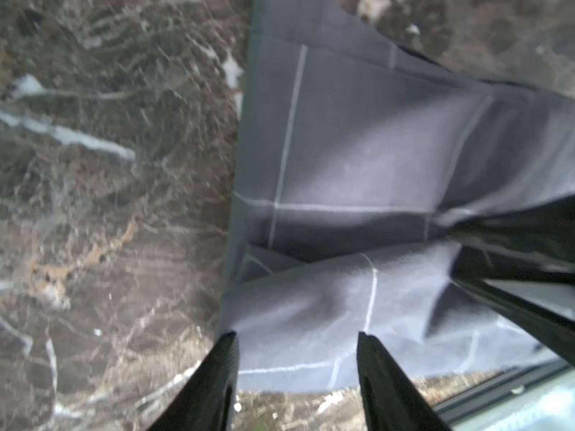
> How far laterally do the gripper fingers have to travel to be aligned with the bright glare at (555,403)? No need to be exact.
12 inches to the right
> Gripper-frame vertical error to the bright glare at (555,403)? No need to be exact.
10 inches down
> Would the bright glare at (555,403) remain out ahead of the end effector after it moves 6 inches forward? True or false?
false
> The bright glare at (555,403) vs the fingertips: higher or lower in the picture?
lower
